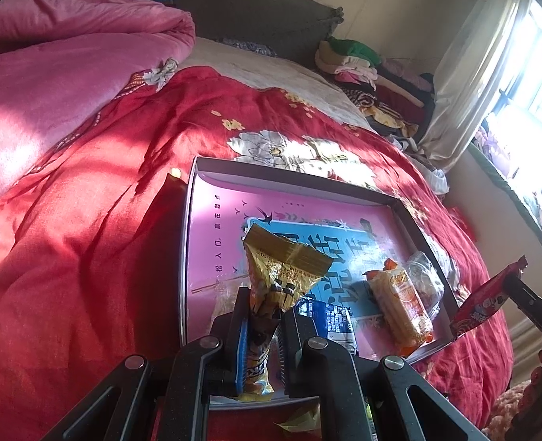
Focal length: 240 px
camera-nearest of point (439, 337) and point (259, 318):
Point (259, 318).
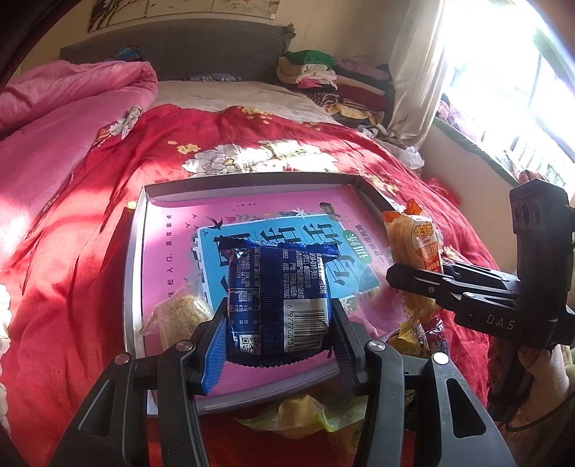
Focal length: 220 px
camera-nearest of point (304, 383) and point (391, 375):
Point (391, 375).
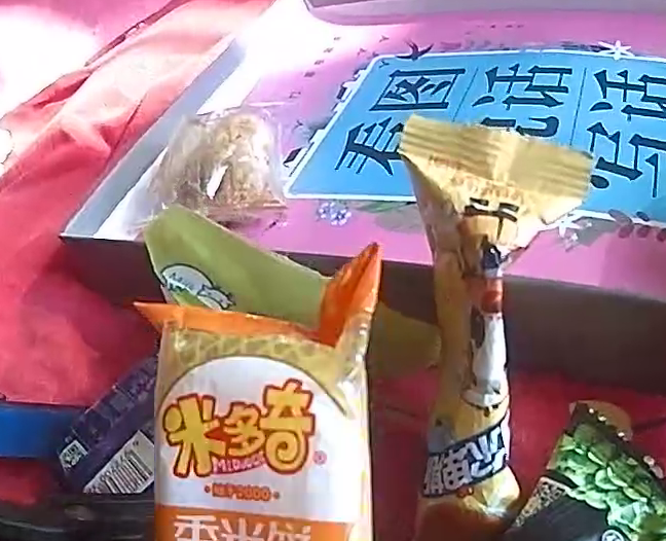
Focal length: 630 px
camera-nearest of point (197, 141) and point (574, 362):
Point (574, 362).
